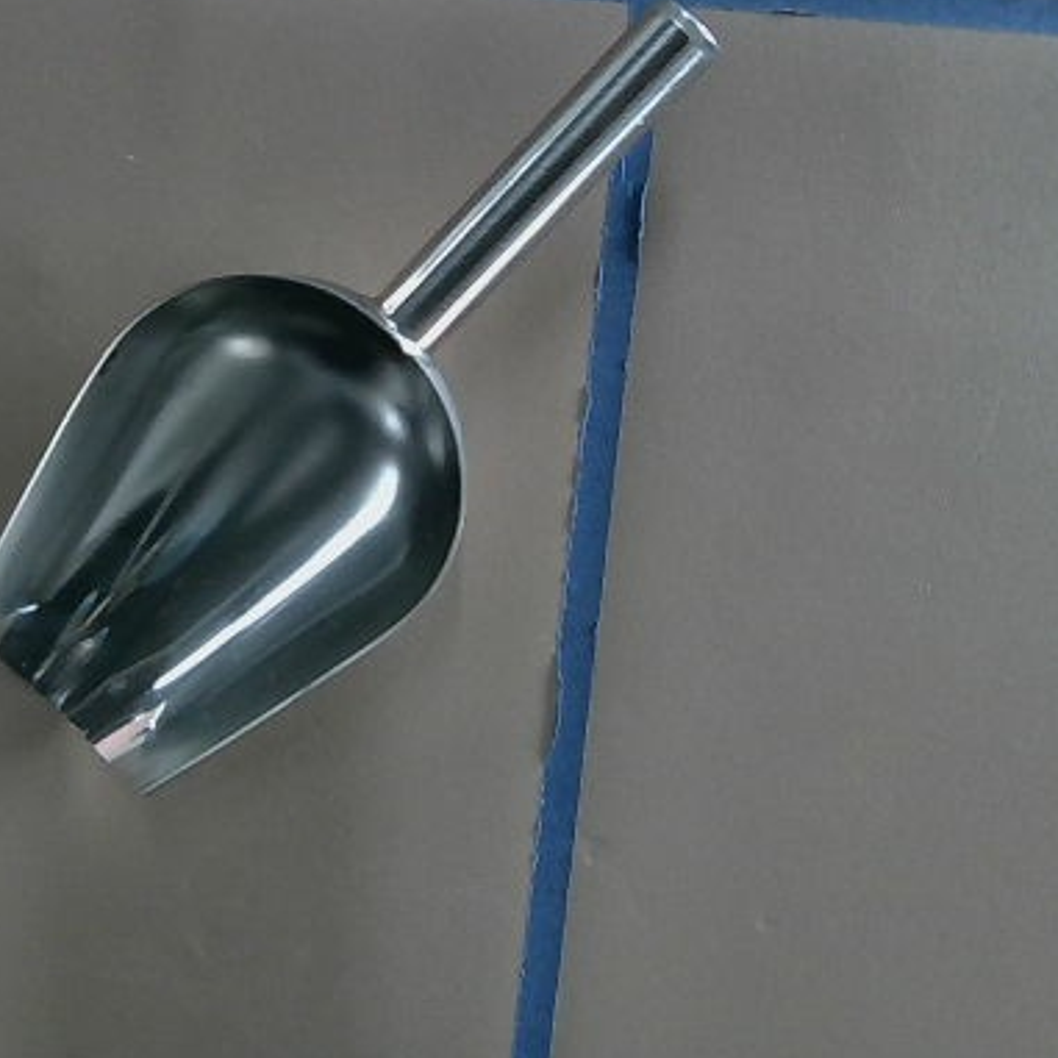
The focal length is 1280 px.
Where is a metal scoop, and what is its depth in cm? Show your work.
Position in the image: (240, 509)
Opposite edges: (45, 693), (707, 31)
Apparent span = sqrt((707 - 45)^2 + (693 - 31)^2) = 936 px
Real span ≈ 23.3 cm
Depth = focal length * real span / apparent span = 1280 * 23.3 / 936 = 31.9 cm
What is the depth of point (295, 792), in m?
0.353
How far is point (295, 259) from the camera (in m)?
0.346
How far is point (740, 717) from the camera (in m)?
0.341
